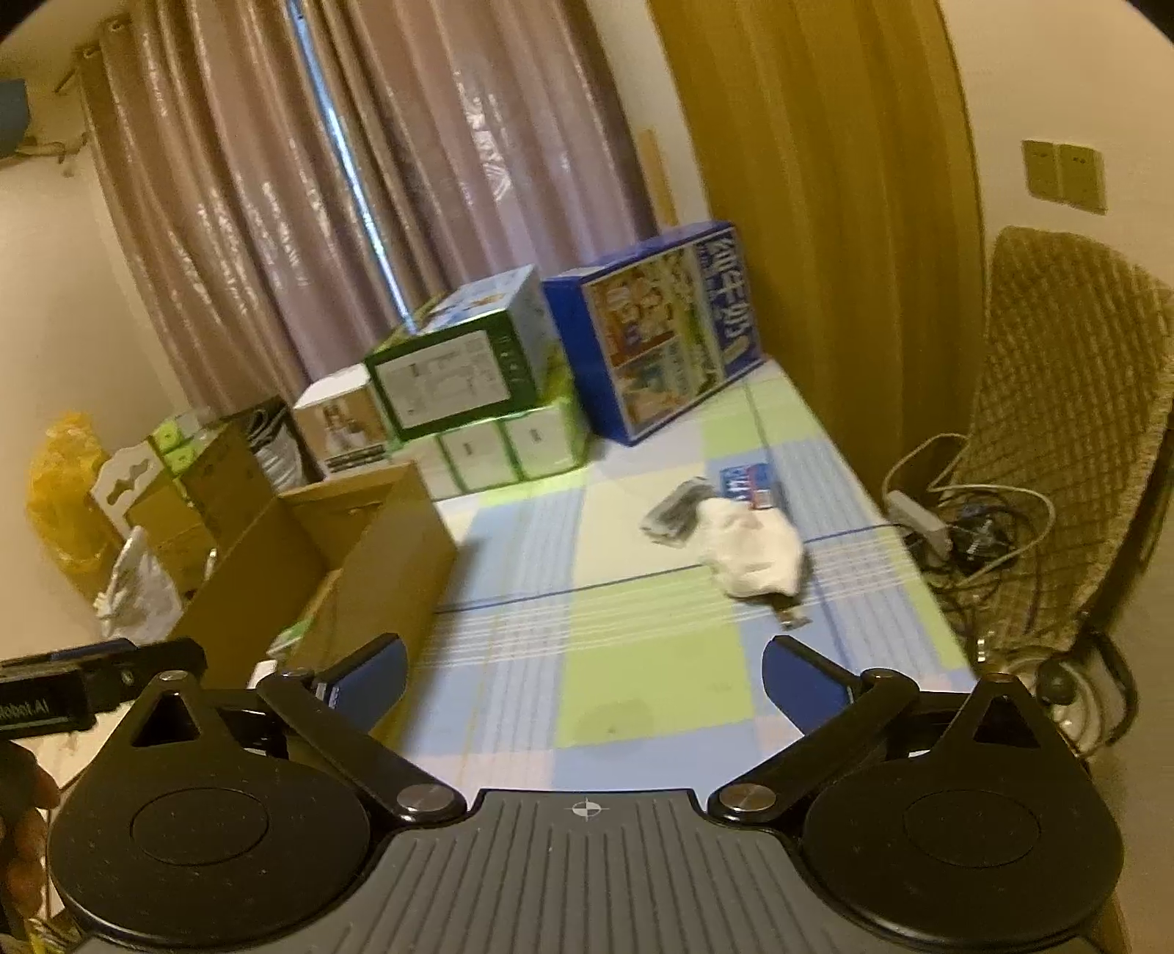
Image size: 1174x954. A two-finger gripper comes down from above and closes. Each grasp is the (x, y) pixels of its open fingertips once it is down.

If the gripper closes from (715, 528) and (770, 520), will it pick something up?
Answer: No

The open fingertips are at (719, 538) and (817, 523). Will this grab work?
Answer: No

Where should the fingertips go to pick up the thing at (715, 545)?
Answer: [[696, 529], [791, 514]]

